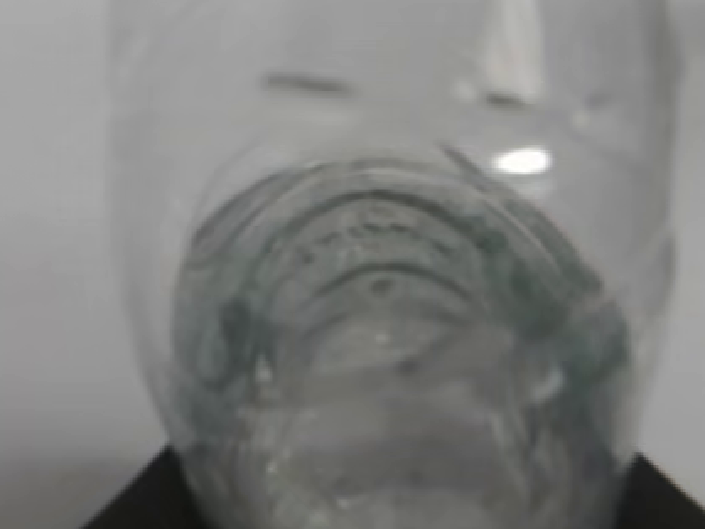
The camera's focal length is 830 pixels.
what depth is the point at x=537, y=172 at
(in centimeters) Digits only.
26.7
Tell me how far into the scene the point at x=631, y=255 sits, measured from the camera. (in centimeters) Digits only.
23.2
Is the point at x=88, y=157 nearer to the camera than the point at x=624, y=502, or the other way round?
point at x=624, y=502
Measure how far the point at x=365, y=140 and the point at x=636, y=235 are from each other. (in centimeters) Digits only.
9.9
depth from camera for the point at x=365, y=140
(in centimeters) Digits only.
28.8
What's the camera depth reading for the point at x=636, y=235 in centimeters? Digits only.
23.7
